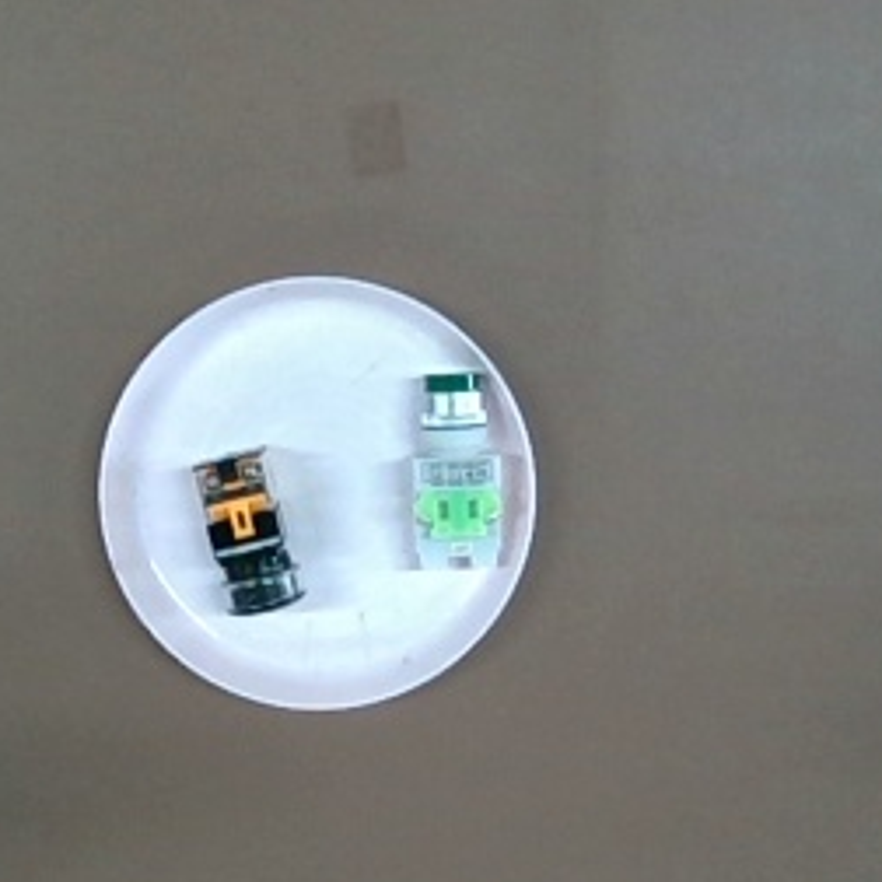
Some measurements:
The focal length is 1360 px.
Can I get the width of the plate, in metres? Just the number.
Answer:
0.186
Please tell me the depth of the plate as seen from the camera. [metres] Just the number.
Answer:
0.584
